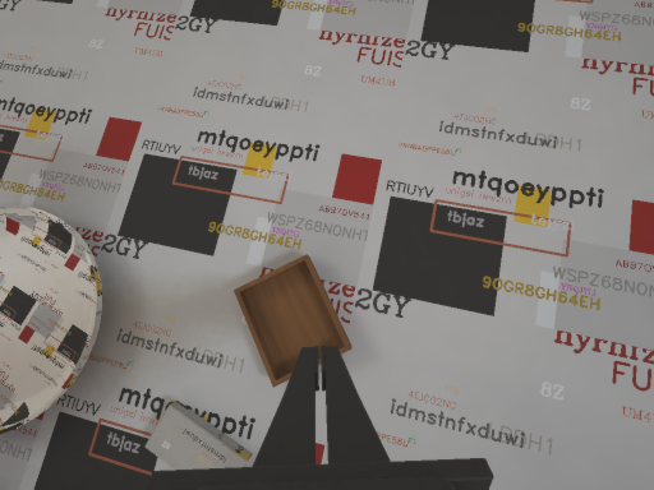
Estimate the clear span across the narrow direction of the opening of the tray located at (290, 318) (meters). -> 0.054
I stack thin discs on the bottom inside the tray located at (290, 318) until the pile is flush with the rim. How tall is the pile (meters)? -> 0.012
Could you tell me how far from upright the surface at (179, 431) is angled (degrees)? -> 90
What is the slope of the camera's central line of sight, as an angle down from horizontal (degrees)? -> 78
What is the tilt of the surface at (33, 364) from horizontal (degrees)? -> 0
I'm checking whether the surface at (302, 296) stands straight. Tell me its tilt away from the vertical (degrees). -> 90
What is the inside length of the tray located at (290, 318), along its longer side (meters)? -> 0.068
